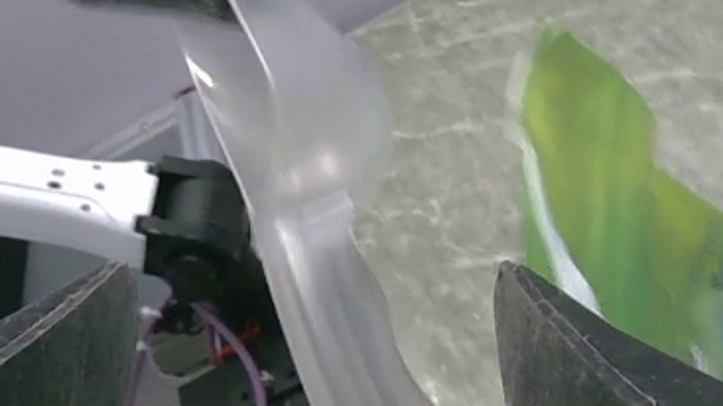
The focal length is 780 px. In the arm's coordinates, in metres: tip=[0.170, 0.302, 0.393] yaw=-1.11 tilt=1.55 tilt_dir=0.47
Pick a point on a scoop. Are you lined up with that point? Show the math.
Scoop: at (320, 288)
Where the gripper would land if lowered straight down: (382, 355)
Error right in the image ≈ -0.011 m
Error up in the image ≈ 0.014 m
Image right, in the arm's axes = (cos(yaw), sin(yaw)) = (cos(-1.11), sin(-1.11)) = (0.445, -0.896)
Image up, in the arm's axes = (-sin(yaw), cos(yaw)) = (0.896, 0.445)
Move = error right * image right + error up * image up = -0.011 * (0.445, -0.896) + 0.014 * (0.896, 0.445) = (0.008, 0.016) m
New position = tip + move = (0.170, 0.302) + (0.008, 0.016) = (0.178, 0.318) m
Length of the move = sqrt(0.008^2 + 0.016^2) = 0.018 m
Lined up (within 0.02 m)? 0.018 < 0.02, so yes
